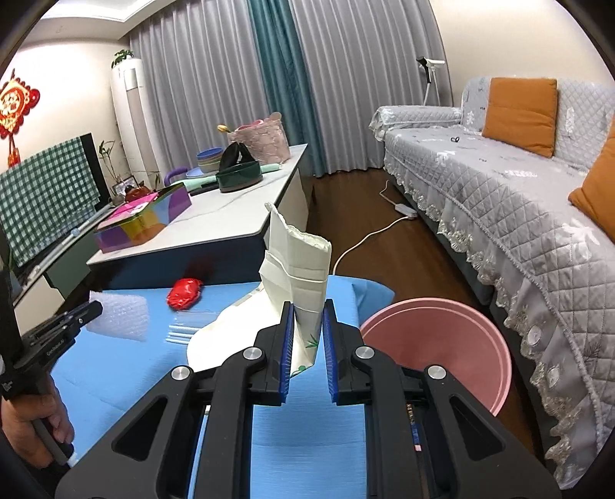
Operator: how far away is the spot at (342, 431) from the camera in this shot
Robot: 7.4 inches, roughly.
Operator: Estimate the real-world distance between the spot at (342, 431) and the spot at (333, 82).
Robot: I get 88.1 inches.
Operator: So is the spot at (317, 362) further from the camera than 20 inches, would you say?
Robot: no
Operator: the depth at the spot at (306, 202)?
Robot: Roughly 38.4 inches from the viewpoint.
Operator: How far is the spot at (333, 82) from me, looking through this camera?
Robot: Close to 65.8 inches.
Operator: Let me check the distance from the spot at (317, 362) to the spot at (306, 202).
Robot: Approximately 30.9 inches.
